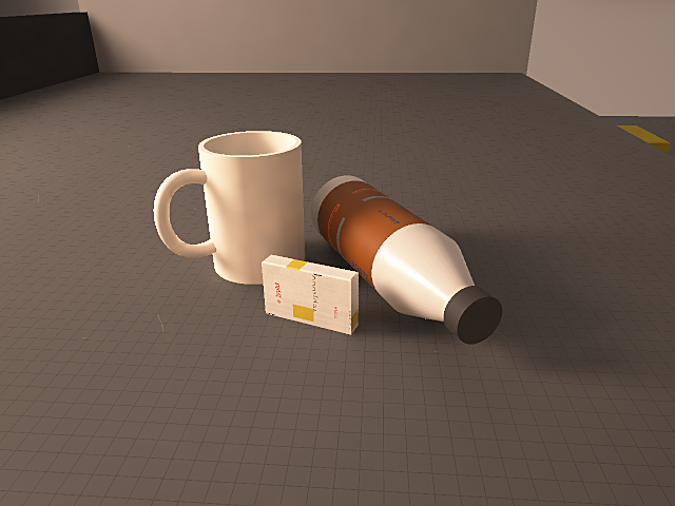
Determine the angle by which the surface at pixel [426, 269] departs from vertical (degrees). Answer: 48°
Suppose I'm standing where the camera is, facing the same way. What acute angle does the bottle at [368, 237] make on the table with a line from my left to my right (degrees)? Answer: 66°
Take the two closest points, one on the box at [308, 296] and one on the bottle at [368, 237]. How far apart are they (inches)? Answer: 0.6 in
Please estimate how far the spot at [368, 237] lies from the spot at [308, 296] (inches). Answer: 2.2 in
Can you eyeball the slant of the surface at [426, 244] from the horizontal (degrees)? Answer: 25°
